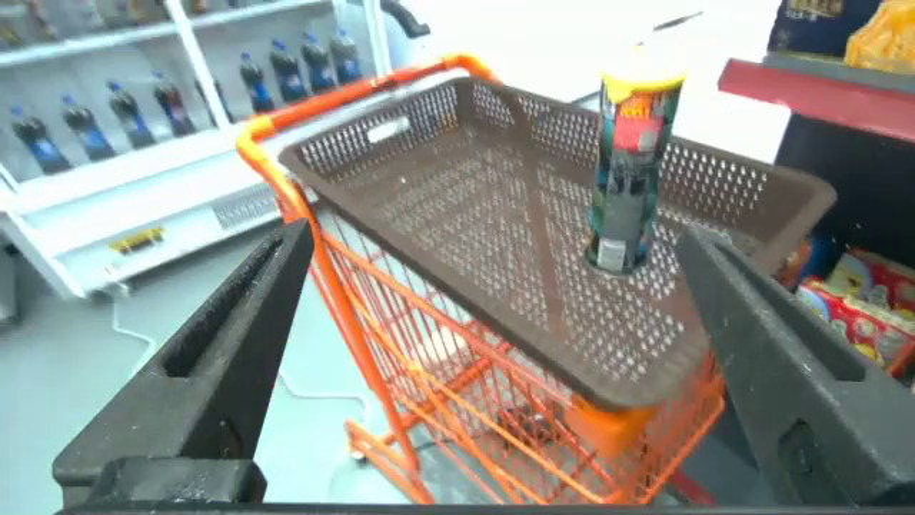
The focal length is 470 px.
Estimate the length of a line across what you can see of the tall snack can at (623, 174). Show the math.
Real size: about 21.3 cm
Edges: (605, 270), (647, 54)
Size in the image = sqrt((647 - 605)^2 + (270 - 54)^2) = 220 px
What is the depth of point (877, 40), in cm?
53.7
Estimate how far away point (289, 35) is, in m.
1.671
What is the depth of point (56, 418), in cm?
134.6
